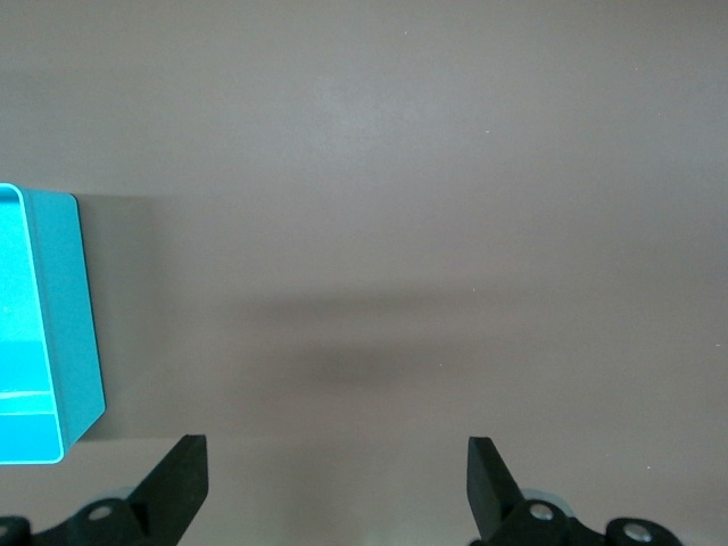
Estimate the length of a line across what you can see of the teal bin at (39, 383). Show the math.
Real span ~ 31.4 cm
Opposite edges: (52, 192), (52, 462)
Span in the image = 462 - 192 = 270 px
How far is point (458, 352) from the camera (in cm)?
59.3
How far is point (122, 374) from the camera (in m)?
0.604
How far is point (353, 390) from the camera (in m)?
0.606
